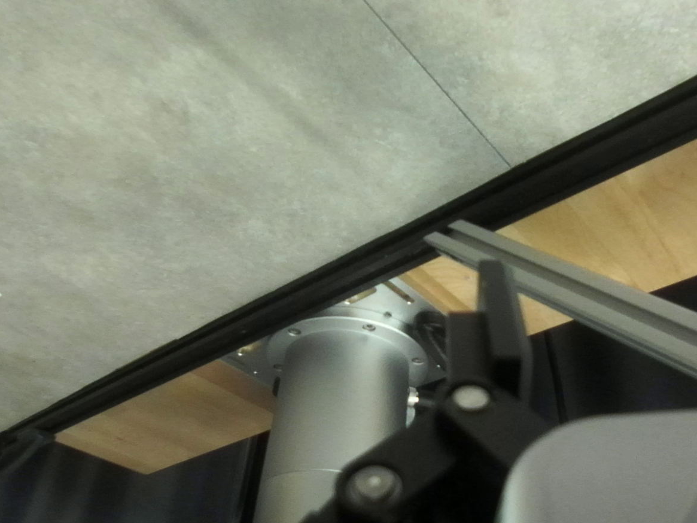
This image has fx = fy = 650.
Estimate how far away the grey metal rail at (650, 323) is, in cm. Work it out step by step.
Physical size ~ 2.2 cm
Edges: (640, 350), (660, 298)
Size in pixels = sqrt((660 - 640)**2 + (350 - 298)**2) = 56 px
Distance from the camera = focal length * physical size / size in pixels = 650 * 2.2 / 56 = 25.5 cm
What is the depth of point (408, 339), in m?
0.48
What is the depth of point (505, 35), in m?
0.29
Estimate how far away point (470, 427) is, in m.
0.10
